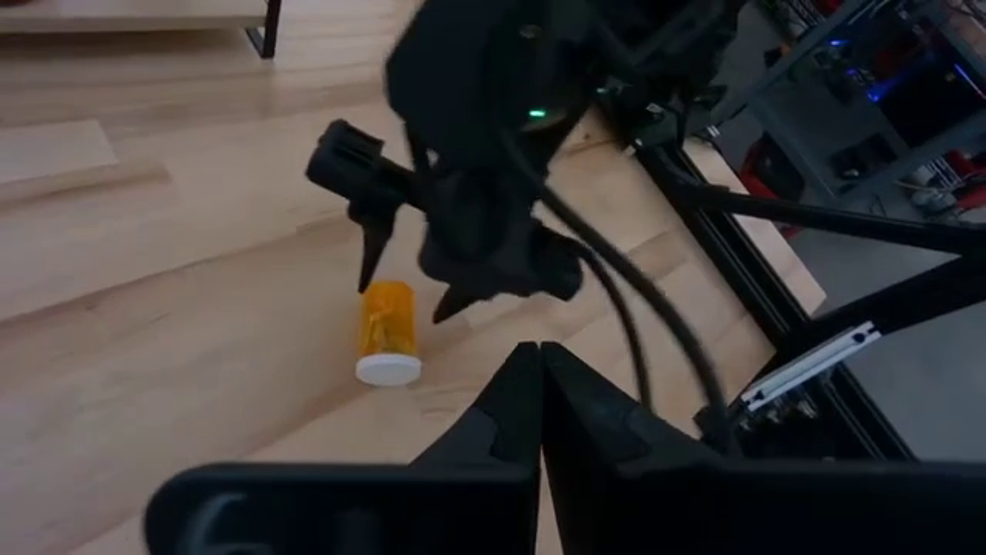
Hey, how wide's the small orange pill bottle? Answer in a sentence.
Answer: That'd be about 3.8 cm.
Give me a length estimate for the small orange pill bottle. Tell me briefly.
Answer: Approximately 7.7 cm.
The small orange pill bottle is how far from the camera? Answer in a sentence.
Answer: The camera is 34.4 cm from the small orange pill bottle.
